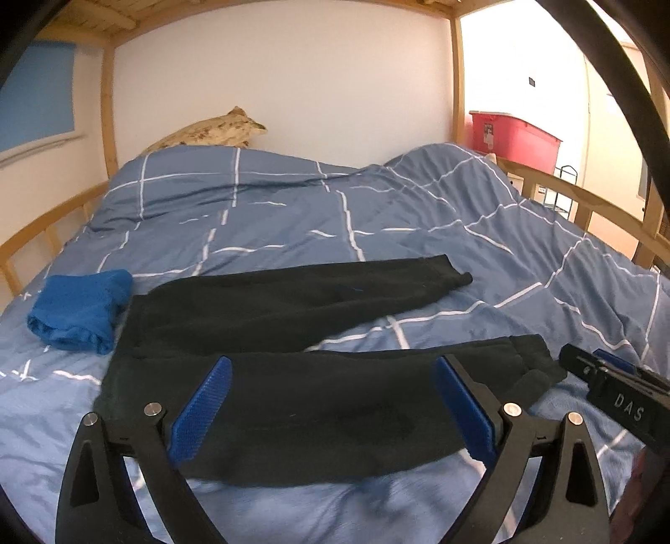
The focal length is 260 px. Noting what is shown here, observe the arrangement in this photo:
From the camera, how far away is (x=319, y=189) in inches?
33.12

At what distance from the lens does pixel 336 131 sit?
1.07 m

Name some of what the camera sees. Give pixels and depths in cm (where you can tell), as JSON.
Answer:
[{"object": "lidded red plastic bin", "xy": [513, 140], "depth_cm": 83.0}, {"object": "wooden bed rail", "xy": [586, 197]}, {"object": "black fleece pants", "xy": [293, 356], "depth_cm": 25.3}, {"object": "folded blue cloth", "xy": [79, 310]}]

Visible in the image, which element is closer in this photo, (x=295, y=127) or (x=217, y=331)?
(x=217, y=331)

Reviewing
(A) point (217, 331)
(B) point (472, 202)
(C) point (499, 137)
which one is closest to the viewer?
(A) point (217, 331)

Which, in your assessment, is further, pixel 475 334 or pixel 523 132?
pixel 523 132

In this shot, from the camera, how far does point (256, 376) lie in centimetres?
22.5

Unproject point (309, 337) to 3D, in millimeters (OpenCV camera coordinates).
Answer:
(-26, 63, 301)

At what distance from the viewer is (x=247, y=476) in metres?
0.15

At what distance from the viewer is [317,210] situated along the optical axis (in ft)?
1.97

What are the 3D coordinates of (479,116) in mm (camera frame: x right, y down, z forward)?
(779, -890, 979)

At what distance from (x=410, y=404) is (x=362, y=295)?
0.18 metres

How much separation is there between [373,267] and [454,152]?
842 mm

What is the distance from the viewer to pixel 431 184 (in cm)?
83.4

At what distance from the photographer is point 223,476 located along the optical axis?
149mm

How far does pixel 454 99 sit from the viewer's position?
3.302ft

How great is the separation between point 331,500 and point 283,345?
177 millimetres

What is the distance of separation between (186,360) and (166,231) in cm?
49.4
